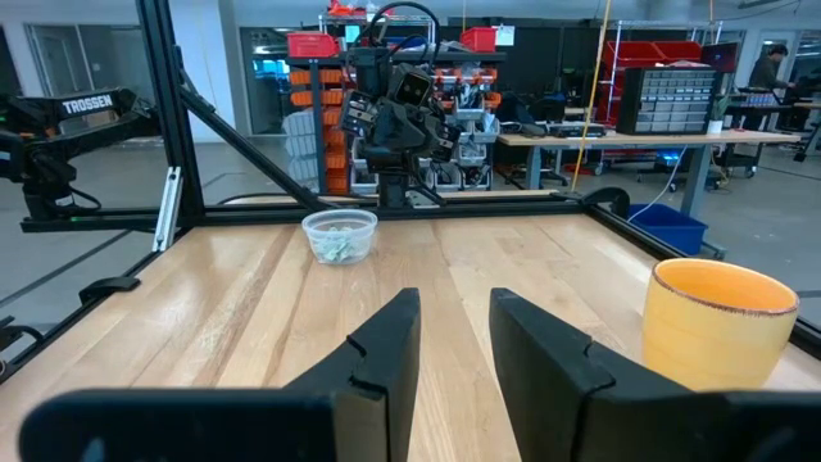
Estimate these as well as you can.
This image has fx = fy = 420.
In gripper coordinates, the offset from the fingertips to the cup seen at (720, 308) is 188 mm to the right, 83 mm down and 136 mm forward.
